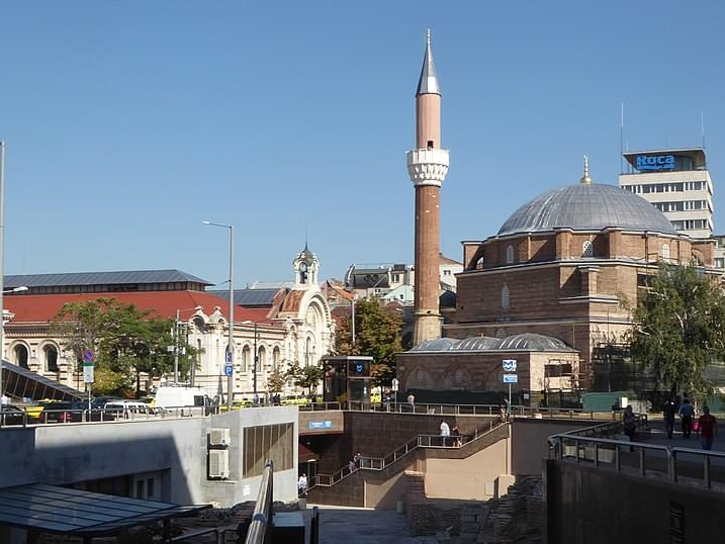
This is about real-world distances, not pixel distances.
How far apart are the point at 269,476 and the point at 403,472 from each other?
85.4 feet

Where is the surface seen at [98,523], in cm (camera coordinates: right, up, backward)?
(-507, -483, -2131)

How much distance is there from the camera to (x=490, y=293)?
75999 millimetres

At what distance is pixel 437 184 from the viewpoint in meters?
76.4

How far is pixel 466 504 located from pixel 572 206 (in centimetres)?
3742

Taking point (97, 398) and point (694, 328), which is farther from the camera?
point (694, 328)

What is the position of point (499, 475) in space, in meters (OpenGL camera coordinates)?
(5.97, -8.92, -48.64)

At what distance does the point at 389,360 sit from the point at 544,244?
43.7 feet

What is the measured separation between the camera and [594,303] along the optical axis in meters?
68.5

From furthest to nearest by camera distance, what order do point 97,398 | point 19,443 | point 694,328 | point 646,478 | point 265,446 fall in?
point 694,328
point 97,398
point 265,446
point 19,443
point 646,478

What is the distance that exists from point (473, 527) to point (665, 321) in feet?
87.0

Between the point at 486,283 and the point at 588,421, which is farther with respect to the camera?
the point at 486,283

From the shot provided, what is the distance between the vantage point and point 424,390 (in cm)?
6778

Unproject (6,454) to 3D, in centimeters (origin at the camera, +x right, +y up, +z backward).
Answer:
(-814, -417, -2534)

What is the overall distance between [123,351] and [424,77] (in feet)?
91.8

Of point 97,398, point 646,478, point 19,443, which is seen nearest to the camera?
point 646,478

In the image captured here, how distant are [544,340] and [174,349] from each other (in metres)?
22.7

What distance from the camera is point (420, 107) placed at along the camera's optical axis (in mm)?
77529

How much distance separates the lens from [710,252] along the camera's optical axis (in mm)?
78670

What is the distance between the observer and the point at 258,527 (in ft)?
39.1

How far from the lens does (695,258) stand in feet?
250

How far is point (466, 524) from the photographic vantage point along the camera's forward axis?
36868 millimetres
